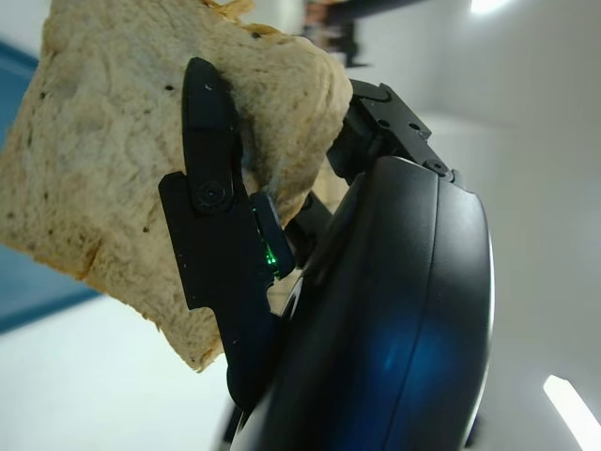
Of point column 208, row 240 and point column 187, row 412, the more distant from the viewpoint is point column 187, row 412.
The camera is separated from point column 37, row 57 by 187 millimetres.
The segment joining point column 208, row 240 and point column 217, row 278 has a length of 10 millimetres.
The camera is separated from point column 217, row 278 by 70 millimetres.
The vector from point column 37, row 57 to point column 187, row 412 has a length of 466 millimetres.
